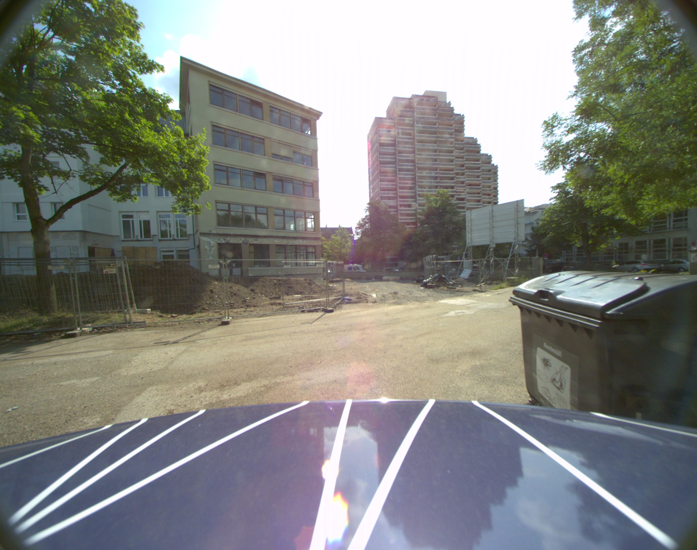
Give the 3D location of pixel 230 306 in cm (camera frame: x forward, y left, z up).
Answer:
(1072, 522, -124)

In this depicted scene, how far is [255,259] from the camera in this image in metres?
32.4

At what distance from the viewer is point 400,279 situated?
30.9 meters

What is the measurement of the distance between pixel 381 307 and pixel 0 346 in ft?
36.4

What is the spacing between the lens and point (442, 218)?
29157 mm

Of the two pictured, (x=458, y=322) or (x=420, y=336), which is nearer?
(x=420, y=336)

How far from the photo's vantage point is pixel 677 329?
1.29 metres

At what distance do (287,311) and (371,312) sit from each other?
11.6 ft

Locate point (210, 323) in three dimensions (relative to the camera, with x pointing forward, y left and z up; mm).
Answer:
(7442, 4229, -1390)

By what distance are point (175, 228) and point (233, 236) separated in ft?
28.1

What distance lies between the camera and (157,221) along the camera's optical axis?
90.7 feet

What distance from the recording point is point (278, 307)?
1127 cm

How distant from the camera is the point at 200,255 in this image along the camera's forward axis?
2737 centimetres

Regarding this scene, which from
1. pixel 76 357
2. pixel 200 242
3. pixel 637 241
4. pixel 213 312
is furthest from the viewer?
pixel 637 241

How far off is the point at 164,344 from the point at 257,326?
2371 millimetres

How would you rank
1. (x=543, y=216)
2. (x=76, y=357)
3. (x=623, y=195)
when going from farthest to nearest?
(x=543, y=216), (x=623, y=195), (x=76, y=357)

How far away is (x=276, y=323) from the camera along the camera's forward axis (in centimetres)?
811

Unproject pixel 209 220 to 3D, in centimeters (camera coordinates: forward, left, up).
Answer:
(2370, 1364, 550)

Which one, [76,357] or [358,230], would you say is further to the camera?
[358,230]

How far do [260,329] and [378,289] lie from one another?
13.1 m

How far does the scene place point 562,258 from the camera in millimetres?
37804

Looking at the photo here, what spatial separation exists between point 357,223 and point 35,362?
130ft

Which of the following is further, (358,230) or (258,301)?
(358,230)
